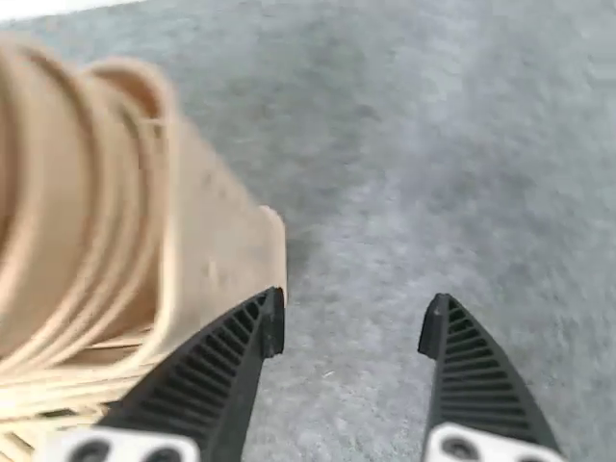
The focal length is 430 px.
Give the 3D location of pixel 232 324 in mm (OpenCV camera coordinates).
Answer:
(-22, 24, 112)

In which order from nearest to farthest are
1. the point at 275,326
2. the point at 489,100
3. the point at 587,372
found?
1. the point at 275,326
2. the point at 587,372
3. the point at 489,100

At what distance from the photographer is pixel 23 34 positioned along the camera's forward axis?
0.299m

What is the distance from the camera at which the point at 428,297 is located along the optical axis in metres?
0.242

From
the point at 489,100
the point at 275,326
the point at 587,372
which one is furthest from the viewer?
the point at 489,100

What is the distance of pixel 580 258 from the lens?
0.237m

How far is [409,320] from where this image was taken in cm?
24.2

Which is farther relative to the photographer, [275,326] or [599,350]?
[599,350]

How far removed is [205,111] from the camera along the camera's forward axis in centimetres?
27.6

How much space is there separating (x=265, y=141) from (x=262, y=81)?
1.57 inches

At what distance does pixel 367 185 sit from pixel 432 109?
0.060 m

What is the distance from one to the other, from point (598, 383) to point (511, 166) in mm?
124

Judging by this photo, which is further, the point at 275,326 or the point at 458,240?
the point at 458,240

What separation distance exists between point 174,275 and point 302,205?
0.164 m

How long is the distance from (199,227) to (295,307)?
140mm

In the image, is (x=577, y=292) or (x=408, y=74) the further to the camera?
(x=408, y=74)

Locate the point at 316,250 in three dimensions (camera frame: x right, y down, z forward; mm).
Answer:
(-1, 11, 254)

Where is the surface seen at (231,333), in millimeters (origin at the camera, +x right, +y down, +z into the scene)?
(-22, 26, 109)

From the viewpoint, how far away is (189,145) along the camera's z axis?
112mm

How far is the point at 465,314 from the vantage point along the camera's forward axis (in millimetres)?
118

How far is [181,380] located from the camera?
3.52 inches

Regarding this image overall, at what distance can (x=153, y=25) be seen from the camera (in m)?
0.290

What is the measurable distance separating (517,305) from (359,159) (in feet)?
0.395
